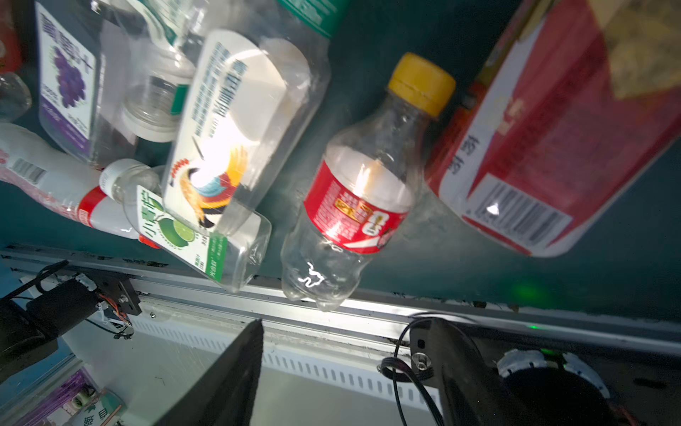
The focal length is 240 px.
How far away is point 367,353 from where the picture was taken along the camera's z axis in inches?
9.71

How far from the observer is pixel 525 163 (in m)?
0.086

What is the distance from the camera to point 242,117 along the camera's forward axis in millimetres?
125

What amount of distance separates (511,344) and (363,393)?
18.0cm

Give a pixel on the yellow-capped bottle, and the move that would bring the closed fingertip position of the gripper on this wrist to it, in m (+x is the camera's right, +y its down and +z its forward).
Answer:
(354, 206), offset (0.007, -0.046, 0.029)

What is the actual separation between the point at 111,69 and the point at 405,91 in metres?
0.212

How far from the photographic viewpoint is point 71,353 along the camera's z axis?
60.8 cm

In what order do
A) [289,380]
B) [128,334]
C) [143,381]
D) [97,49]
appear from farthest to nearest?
[143,381]
[128,334]
[289,380]
[97,49]

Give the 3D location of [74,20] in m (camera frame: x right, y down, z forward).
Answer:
(-0.184, -0.112, 0.163)

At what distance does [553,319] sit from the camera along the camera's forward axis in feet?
0.585

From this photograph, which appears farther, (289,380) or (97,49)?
(289,380)

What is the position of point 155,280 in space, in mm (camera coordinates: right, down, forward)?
(-266, 112, 339)

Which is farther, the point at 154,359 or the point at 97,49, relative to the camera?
the point at 154,359

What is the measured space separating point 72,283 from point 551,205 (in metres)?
0.576

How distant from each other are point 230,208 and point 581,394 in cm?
25.5

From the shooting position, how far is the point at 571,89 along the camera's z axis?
0.076 meters

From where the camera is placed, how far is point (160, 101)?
0.573 ft

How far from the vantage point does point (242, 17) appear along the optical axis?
0.105 meters
